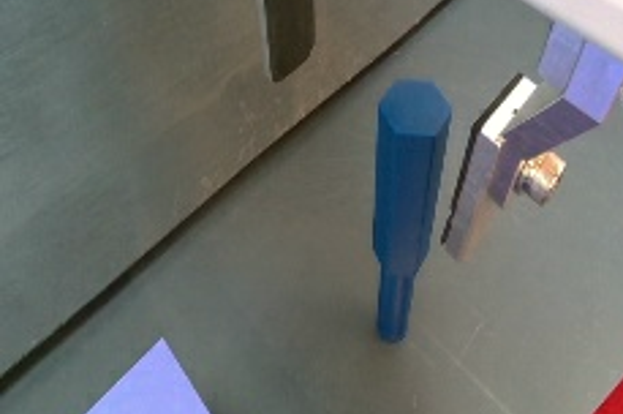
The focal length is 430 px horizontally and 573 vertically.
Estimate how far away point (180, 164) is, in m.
0.231
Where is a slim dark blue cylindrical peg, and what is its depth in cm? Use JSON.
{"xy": [414, 118], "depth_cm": 12.8}
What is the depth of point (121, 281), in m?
0.224
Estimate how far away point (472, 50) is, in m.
0.316
